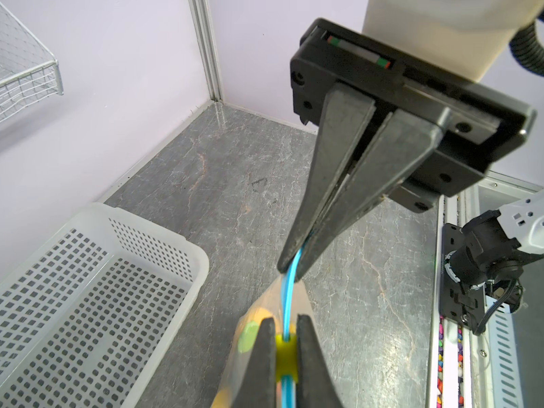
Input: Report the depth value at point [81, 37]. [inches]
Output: About 17.1 in.
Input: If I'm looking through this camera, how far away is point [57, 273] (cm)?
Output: About 38.6 cm from the camera.
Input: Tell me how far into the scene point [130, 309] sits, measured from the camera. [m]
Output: Looks like 0.403 m.
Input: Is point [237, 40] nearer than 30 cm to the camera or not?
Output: no
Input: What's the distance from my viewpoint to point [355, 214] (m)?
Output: Its depth is about 0.092 m.
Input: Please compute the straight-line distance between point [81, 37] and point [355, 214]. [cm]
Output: Approximately 59.2 cm.
